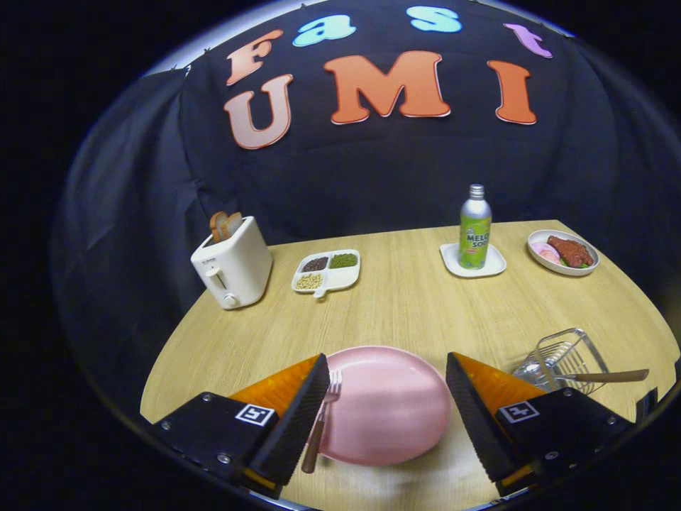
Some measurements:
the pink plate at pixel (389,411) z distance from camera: 0.211m.
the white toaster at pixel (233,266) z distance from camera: 0.433m.
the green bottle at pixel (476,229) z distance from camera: 0.367m.
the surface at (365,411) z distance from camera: 0.218m.
